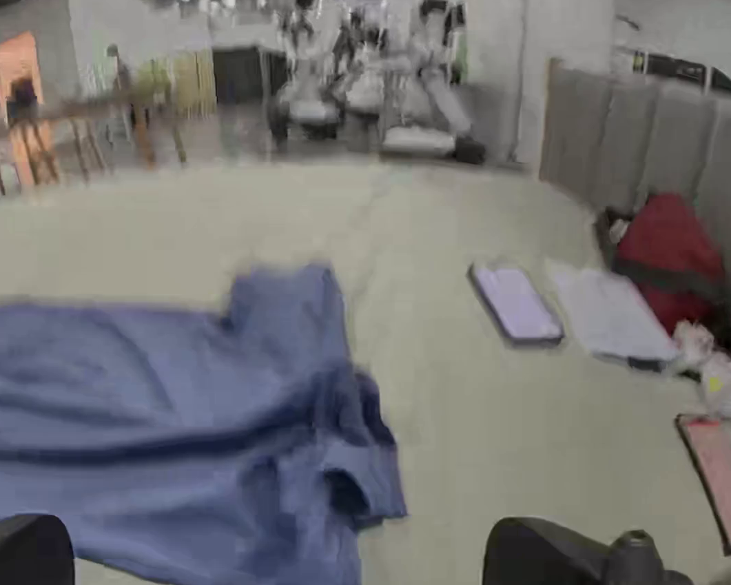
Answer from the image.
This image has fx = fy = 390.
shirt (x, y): (148, 433)
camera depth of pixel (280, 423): 0.283 metres
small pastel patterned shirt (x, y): Not visible
